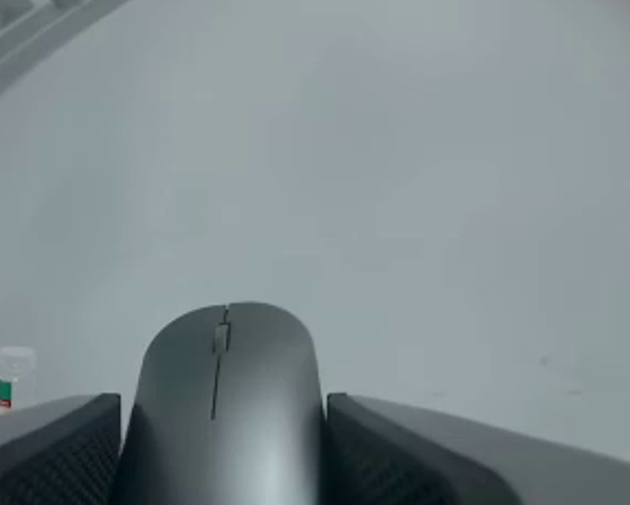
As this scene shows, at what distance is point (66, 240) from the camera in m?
0.605

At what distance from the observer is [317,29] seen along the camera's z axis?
745mm

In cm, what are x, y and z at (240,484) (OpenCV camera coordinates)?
(-1.4, 5.4, 6.8)

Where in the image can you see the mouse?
[225, 479]

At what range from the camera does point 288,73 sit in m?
0.720

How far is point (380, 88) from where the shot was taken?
743 mm

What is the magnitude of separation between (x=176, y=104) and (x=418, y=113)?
55.8 centimetres

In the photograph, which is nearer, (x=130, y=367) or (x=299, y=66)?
(x=130, y=367)

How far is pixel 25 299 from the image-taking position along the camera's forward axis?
22.54 inches

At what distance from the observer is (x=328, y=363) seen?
655 millimetres

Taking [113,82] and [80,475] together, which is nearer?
[80,475]

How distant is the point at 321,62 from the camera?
0.733 m

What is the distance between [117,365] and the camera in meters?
0.592

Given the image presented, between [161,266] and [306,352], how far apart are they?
607 millimetres

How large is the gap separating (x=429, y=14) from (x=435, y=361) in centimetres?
85.4

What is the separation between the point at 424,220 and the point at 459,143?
0.208 m

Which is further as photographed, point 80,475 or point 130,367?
point 130,367

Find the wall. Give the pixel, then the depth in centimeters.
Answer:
[431,121], 75.0 centimeters

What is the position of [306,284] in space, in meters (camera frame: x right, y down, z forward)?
(-0.016, 0.063, 0.668)
